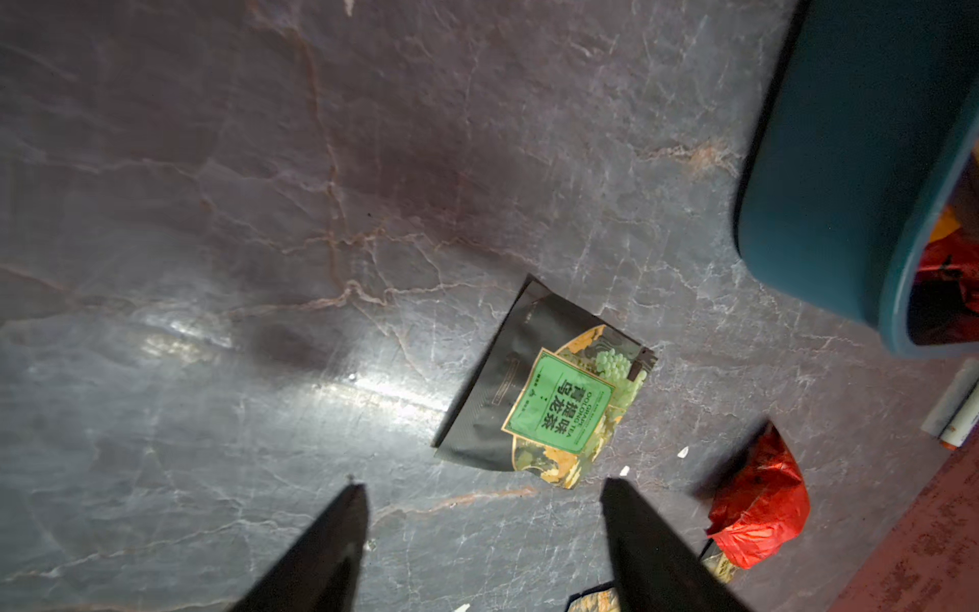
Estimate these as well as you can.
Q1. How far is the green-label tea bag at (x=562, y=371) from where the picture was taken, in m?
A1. 0.153

